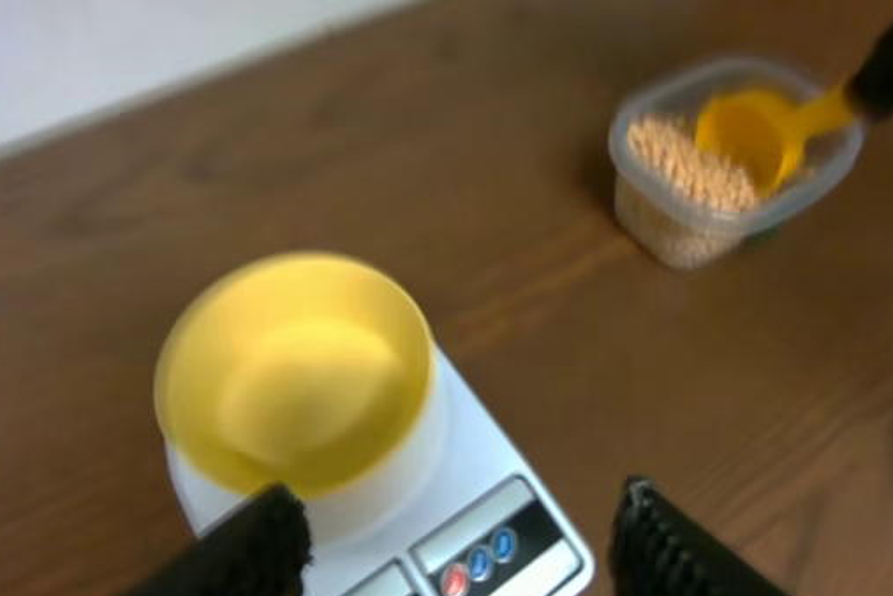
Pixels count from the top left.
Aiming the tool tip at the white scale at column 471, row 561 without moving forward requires 0.5cm to the right and 15.1cm down.
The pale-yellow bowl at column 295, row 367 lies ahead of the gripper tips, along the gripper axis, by 18.1cm.
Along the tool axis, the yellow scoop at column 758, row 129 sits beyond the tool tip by 29.2cm.
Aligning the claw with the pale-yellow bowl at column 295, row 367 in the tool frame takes 8.5cm to the left and 7.9cm down.
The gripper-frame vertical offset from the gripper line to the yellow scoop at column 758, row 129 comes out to 2.3cm up.
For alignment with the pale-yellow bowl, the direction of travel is left.
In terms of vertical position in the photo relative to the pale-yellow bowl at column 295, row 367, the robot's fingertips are further down.
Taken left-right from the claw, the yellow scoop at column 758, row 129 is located 18.1cm to the right.
